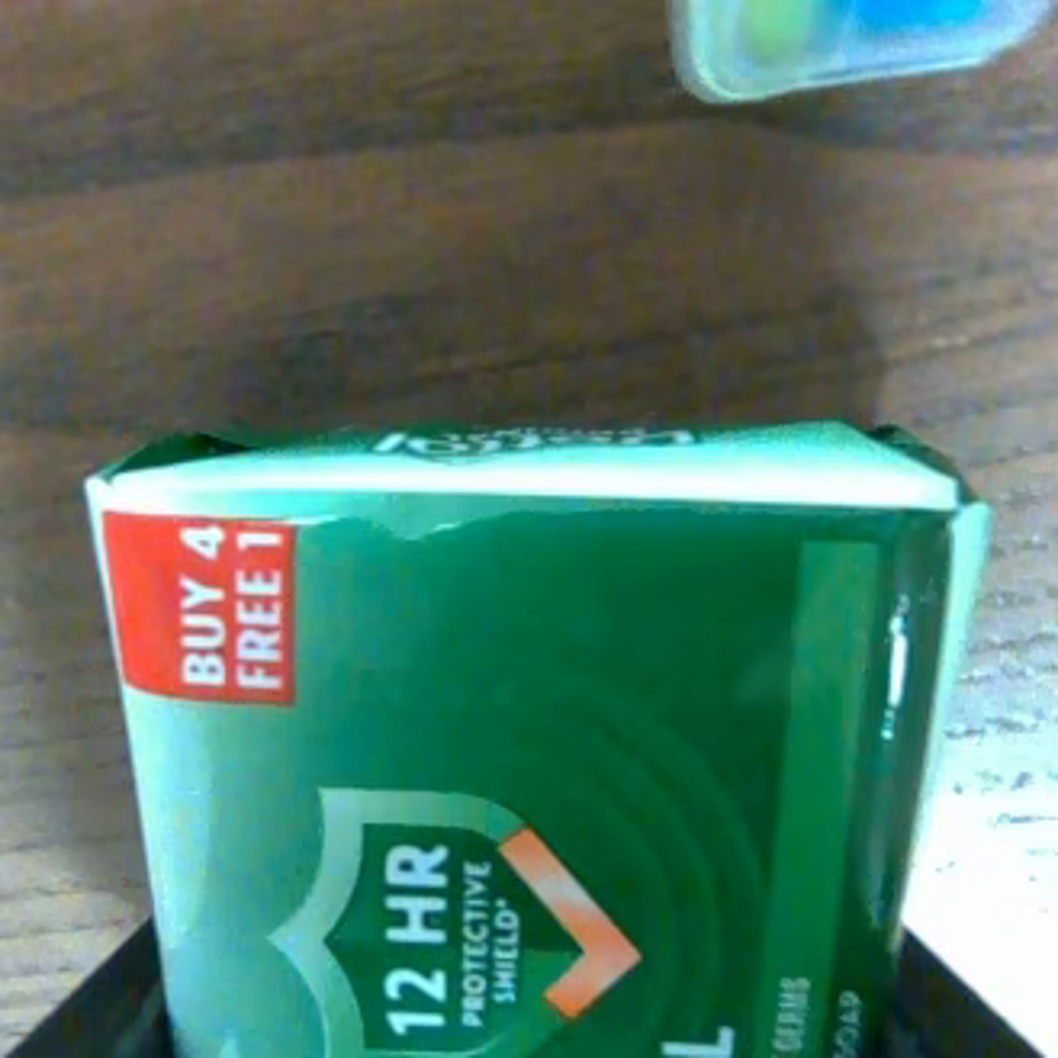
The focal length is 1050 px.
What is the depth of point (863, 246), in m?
0.079
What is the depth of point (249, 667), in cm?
6.3
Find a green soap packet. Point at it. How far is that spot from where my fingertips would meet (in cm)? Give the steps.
Where the fingertips would meet: pixel (481, 950), depth ≈ 9.5 cm
Green soap packet: pixel (535, 664), depth ≈ 6.1 cm
Forward = object depth - fingertip depth = 6.1 - 9.5 = -3.4 cm
Right of the fingertips ≈ 0.3 cm
Down from the fingertips ≈ -2.9 cm
Distance = sqrt(forward^2 + right^2 + down^2) = sqrt((-3.4)^2 + 0.3^2 + (-2.9)^2) = 4.5 cm
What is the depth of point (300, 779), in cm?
6.4
